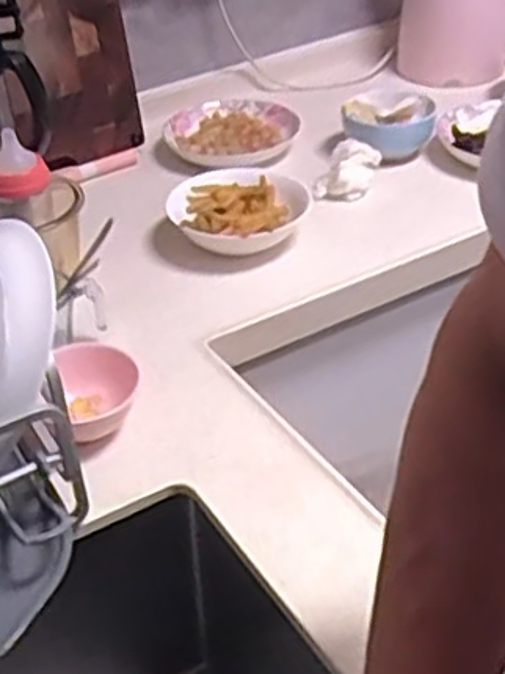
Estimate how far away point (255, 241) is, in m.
0.952
